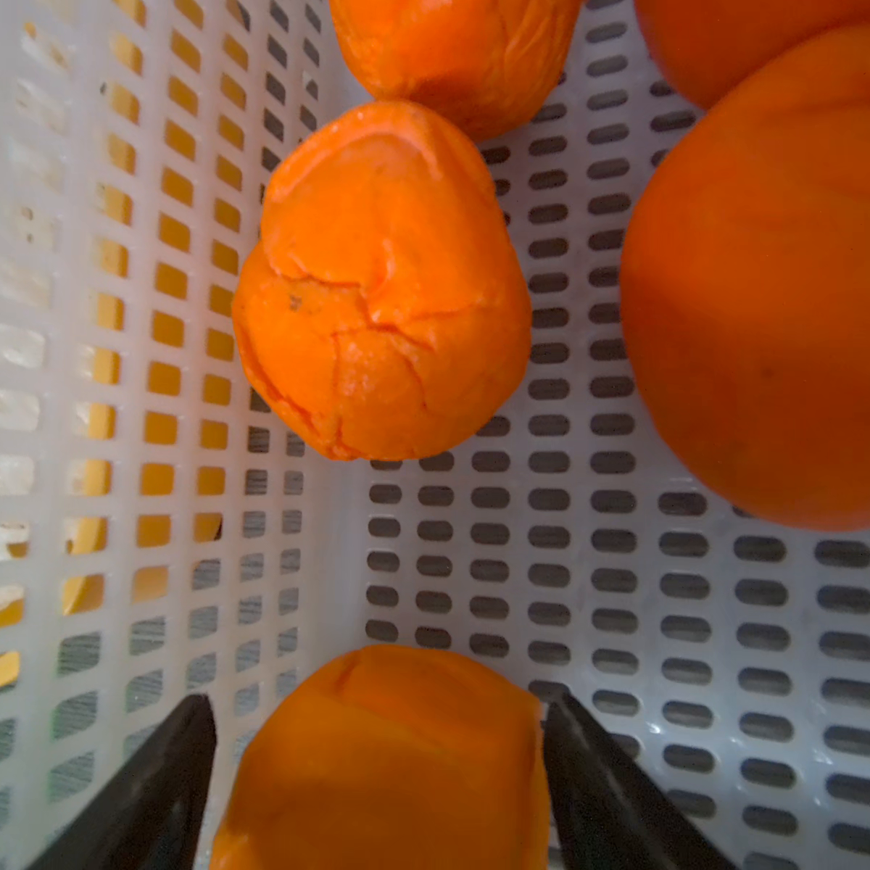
If someone accidentally deleted half the image and the part of the white basket at (854, 693) survived, which half went, left or right?
left
Splitting the image down the middle and listing items per half, on which half's list, left or right, does the white basket at (854, 693) not appear?
left
